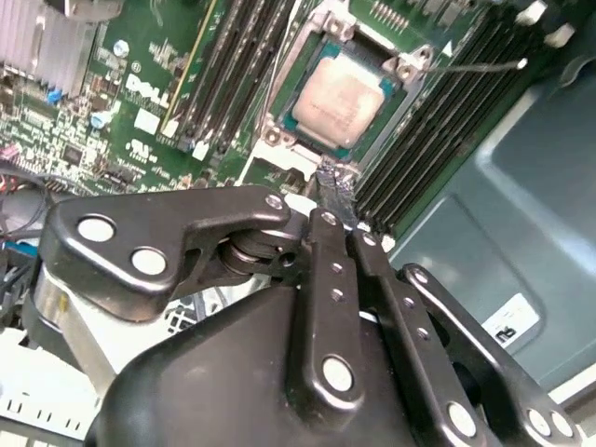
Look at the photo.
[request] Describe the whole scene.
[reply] A black robotic gripper with jointed, riveted fingers reaches over the inside of an open computer. Below it is a circuit board with a square metal-topped chip in a socket, flanked by rows of dark slots. Wires and metal fins are visible on the left, and a smooth grey-blue panel is on the right.
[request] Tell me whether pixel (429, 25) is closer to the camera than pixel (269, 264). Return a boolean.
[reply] false
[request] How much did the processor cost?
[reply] The photo can't show that.
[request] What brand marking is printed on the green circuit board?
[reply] The green board has the Dell name printed on it in white.
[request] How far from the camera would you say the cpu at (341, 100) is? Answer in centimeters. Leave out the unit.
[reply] 21.0
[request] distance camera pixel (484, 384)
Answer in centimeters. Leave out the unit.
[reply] 9.5
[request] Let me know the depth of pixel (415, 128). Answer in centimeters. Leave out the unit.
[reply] 22.2
